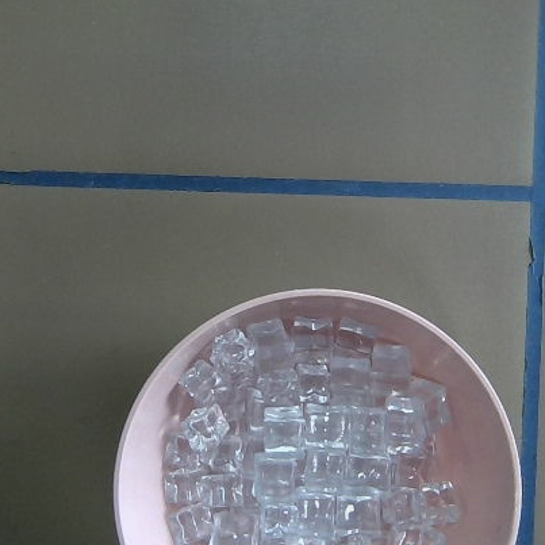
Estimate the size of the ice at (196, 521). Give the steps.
Actual size ~ 2.4 cm
Edges: (171, 531), (212, 516)
Apparent size = sqrt((212 - 171)**2 + (531 - 516)**2) = 44 px
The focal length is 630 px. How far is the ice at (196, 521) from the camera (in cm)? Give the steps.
Distance = focal length * actual size / apparent size = 630 * 2.4 / 44 = 34.4 cm
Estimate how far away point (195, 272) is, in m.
0.405
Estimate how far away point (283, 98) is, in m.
0.403
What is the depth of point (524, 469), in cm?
40.5
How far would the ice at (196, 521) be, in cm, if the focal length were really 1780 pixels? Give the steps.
Distance = focal length * actual size / apparent size = 1780 * 2.4 / 44 = 97.1 cm
